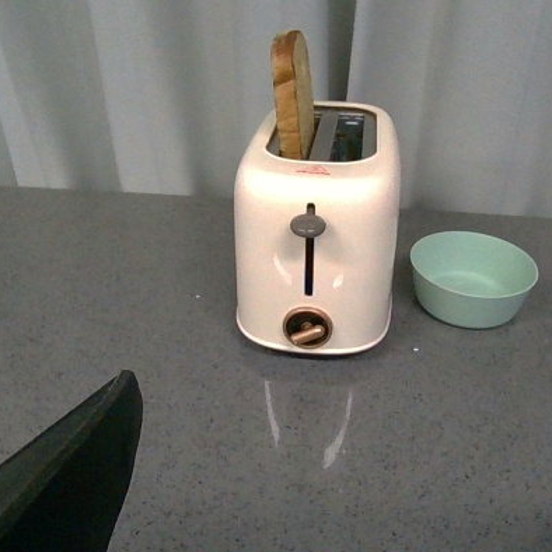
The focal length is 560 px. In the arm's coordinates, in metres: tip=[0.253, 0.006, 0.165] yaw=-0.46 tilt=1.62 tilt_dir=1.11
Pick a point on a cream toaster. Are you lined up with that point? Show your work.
Cream toaster: at (313, 241)
Spot straight below the gripper: below the image
Offset right in the image: about 0.000 m
Offset up in the image: about 0.287 m
Image right, in the arm's axes = (cos(yaw), sin(yaw)) = (cos(-0.46), sin(-0.46)) = (0.896, -0.444)
Image up, in the arm's axes = (-sin(yaw), cos(yaw)) = (0.444, 0.896)
Move = offset right * image right + offset up * image up = 0.000 * (0.896, -0.444) + 0.287 * (0.444, 0.896) = (0.127, 0.257) m
New position = tip + move = (0.253, 0.006) + (0.127, 0.257) = (0.380, 0.263) m
Distance to move = sqrt(0.127^2 + 0.257^2) = 0.287 m
Lined up (within 0.02 m)? 0.287 >= 0.02, so no
